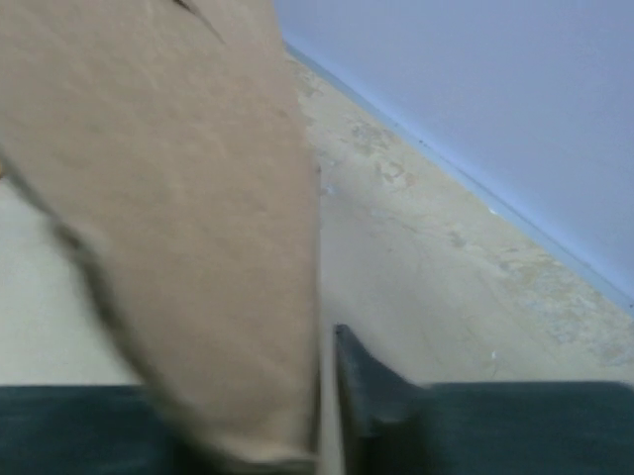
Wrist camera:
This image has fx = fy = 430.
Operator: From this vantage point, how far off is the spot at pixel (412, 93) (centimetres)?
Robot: 58.6 cm.
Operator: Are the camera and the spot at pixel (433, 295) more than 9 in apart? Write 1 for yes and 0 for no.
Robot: 1
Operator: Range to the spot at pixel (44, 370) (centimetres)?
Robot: 37.4 cm.
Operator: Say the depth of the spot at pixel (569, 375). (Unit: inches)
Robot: 14.8 in.
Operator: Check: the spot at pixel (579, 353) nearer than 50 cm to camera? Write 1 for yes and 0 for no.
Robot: 1
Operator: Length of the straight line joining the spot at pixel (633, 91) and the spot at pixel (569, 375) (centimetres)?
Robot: 25.6 cm.
